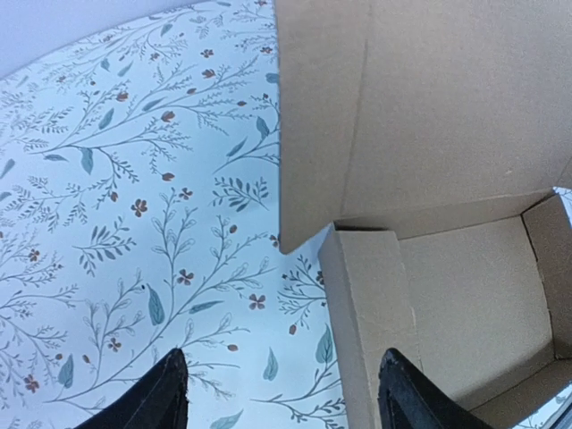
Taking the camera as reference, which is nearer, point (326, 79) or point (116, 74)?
point (326, 79)

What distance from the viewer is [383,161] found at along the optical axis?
17.1 cm

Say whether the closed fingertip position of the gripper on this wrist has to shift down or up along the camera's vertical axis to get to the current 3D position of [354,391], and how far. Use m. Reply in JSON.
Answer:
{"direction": "down", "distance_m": 0.075}

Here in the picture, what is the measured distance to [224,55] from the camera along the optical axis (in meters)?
0.340

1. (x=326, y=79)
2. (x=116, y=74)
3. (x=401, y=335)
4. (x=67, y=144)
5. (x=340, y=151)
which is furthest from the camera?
(x=116, y=74)

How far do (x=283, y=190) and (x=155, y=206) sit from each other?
0.176 metres

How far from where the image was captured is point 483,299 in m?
0.245

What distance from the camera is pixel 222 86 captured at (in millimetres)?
319

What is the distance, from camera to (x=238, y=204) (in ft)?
0.876

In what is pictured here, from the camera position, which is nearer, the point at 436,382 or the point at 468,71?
the point at 468,71

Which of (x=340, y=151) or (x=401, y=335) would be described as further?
(x=401, y=335)

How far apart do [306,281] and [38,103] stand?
407 millimetres

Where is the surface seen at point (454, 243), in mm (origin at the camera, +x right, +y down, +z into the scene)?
(168, 33, 266)

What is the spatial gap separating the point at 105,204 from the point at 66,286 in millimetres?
87

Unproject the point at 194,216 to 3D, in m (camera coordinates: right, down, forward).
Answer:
(-0.078, 0.006, 0.260)

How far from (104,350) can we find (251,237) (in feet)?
0.539

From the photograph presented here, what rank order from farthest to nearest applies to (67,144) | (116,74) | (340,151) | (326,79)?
(116,74) → (67,144) → (340,151) → (326,79)

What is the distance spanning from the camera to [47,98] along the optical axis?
306 millimetres

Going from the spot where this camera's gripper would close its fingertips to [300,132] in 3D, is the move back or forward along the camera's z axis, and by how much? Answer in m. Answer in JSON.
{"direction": "forward", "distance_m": 0.024}

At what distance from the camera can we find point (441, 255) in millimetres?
261

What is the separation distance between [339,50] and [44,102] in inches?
15.83

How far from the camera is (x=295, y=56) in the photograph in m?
0.092

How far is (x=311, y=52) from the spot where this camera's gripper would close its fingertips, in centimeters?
10.8

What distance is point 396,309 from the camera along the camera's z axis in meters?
0.192

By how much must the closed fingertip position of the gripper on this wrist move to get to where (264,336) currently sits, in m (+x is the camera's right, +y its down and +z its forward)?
(-0.015, 0.047, 0.133)

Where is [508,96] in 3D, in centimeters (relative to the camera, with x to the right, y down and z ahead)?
(14.1, -7.1, 14.6)

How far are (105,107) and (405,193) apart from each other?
1.071 ft
